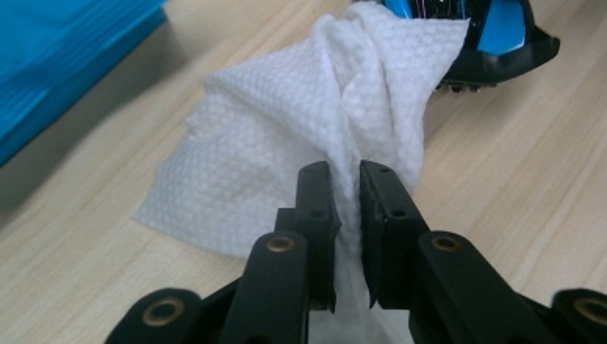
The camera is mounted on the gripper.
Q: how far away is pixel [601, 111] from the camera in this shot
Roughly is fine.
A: Close to 6 in.
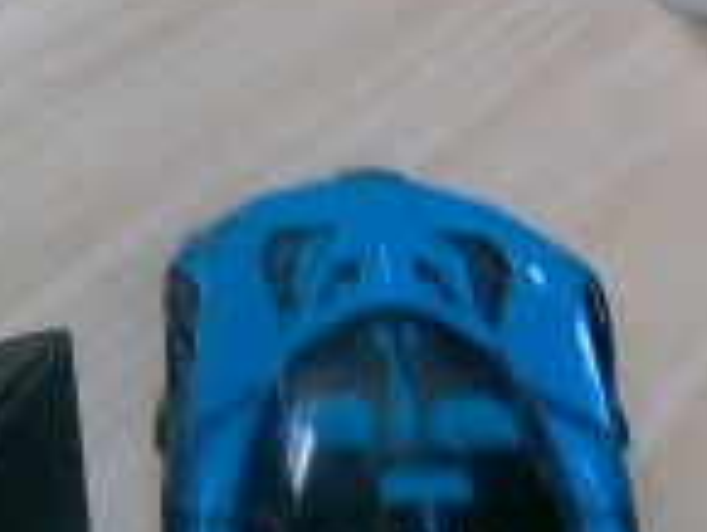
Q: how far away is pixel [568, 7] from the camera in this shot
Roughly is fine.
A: Close to 9 in.
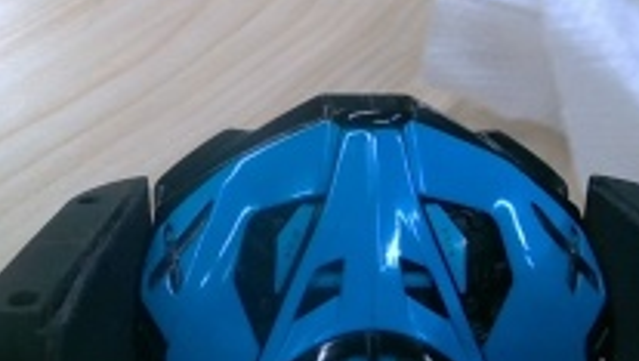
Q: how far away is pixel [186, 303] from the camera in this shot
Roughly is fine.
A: Close to 3 in.
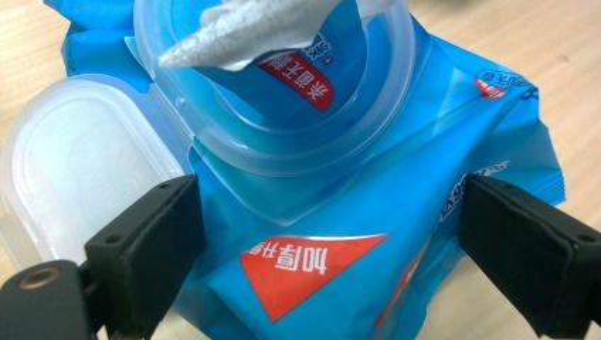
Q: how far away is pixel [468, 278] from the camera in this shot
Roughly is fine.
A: Close to 5 in.
